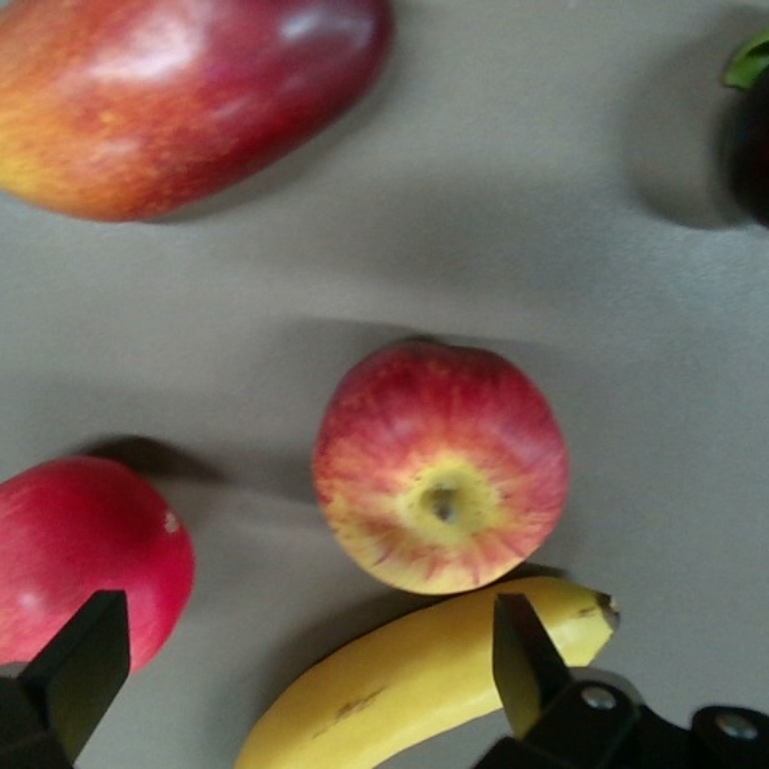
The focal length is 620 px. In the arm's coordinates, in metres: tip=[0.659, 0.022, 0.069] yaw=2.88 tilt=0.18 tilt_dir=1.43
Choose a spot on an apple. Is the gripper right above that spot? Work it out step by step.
Apple: pixel (441, 468)
Where the gripper would land: (317, 505)
Error right in the picture ≈ 0.036 m
Error up in the picture ≈ 0.041 m
Picture right, in the arm's axes = (cos(yaw), sin(yaw)) = (cos(2.88), sin(2.88)) = (-0.966, 0.259)
Picture up, in the arm's axes = (-sin(yaw), cos(yaw)) = (-0.259, -0.966)
Move = error right × picture right + error up × picture up = 0.036 × (-0.966, 0.259) + 0.041 × (-0.259, -0.966) = (-0.045, -0.030) m
New position = tip + move = (0.659, 0.022) + (-0.045, -0.030) = (0.614, -0.008) m
Length of the move = √((-0.045)² + (-0.030)²) = 0.054 m
Lined up (within 0.02 m)? 0.054 ≥ 0.02, so no
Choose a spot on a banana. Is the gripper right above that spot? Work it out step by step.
Banana: pixel (425, 675)
Where the gripper would land: (317, 505)
Error right in the picture ≈ 0.037 m
Error up in the picture ≈ -0.053 m
Picture right, in the arm's axes = (cos(yaw), sin(yaw)) = (cos(2.88), sin(2.88)) = (-0.966, 0.259)
Picture up, in the arm's axes = (-sin(yaw), cos(yaw)) = (-0.259, -0.966)
Move = error right × picture right + error up × picture up = 0.037 × (-0.966, 0.259) + (-0.053) × (-0.259, -0.966) = (-0.022, 0.061) m
New position = tip + move = (0.659, 0.022) + (-0.022, 0.061) = (0.637, 0.083) m
Length of the move = √((-0.022)² + 0.061²) = 0.065 m
Lined up (within 0.02 m)? 0.065 ≥ 0.02, so no
